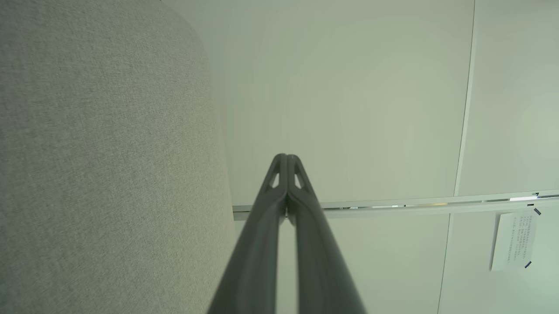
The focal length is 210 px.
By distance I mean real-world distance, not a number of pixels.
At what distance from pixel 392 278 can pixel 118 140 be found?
1248 millimetres

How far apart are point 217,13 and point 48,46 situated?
0.791 m

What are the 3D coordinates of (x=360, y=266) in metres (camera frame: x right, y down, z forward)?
(0.388, 0.558, 0.997)

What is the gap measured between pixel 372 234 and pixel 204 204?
86.6 centimetres

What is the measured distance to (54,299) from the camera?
145mm

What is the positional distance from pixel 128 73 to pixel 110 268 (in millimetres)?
199

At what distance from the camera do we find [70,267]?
0.518 ft

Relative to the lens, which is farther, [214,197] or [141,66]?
[214,197]

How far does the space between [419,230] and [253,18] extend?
1157 millimetres

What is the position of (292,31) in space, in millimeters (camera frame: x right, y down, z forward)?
(51, -447, 801)

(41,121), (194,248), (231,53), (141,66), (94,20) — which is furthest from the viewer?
(231,53)

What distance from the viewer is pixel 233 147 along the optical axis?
90.2cm

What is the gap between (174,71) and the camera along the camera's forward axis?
322 millimetres

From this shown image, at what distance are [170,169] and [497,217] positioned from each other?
1358mm

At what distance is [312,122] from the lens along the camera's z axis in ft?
2.861

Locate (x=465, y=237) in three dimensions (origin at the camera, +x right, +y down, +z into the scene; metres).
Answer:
(0.876, 0.415, 0.958)

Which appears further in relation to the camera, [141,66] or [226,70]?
[226,70]

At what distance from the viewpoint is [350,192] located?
0.928 metres

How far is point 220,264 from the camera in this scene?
1.429ft

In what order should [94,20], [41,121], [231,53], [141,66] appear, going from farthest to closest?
[231,53]
[141,66]
[94,20]
[41,121]

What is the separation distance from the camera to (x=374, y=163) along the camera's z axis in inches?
35.44

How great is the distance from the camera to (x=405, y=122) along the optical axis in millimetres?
862

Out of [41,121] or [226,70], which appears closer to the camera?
[41,121]
